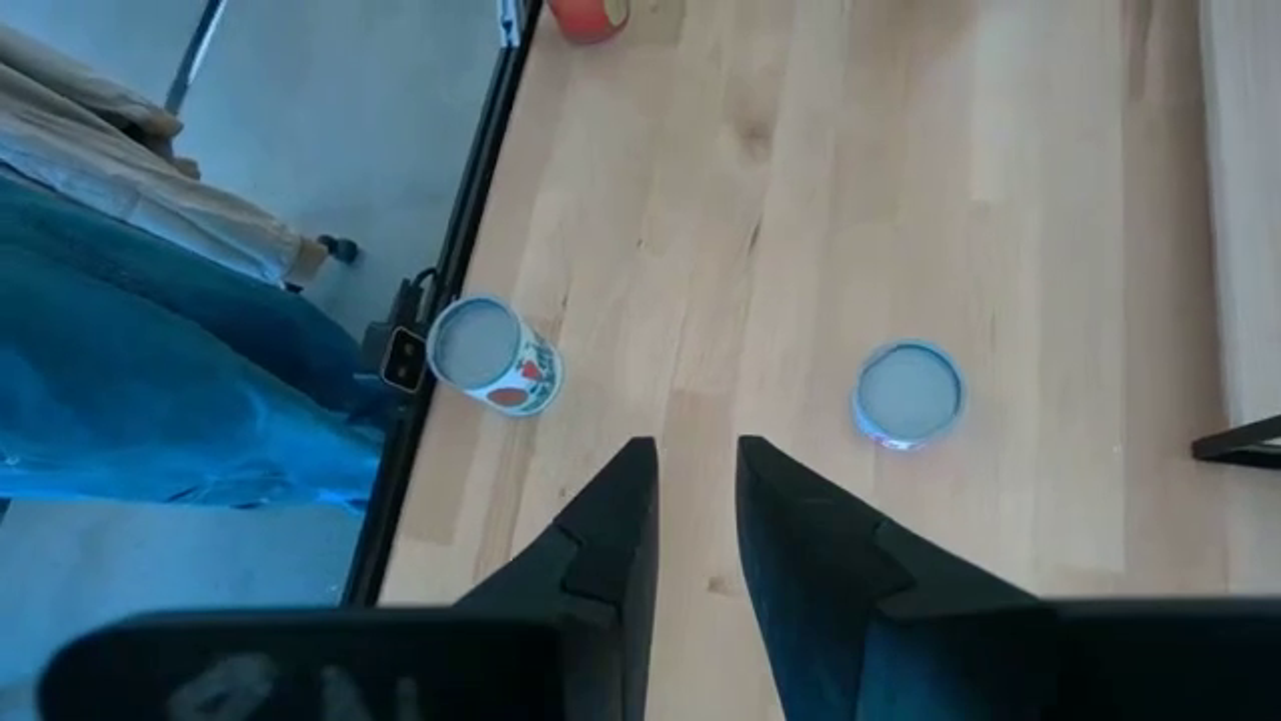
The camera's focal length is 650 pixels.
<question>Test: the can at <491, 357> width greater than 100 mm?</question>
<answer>No.</answer>
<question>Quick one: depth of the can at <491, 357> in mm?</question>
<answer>426</answer>
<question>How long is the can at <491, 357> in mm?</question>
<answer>101</answer>
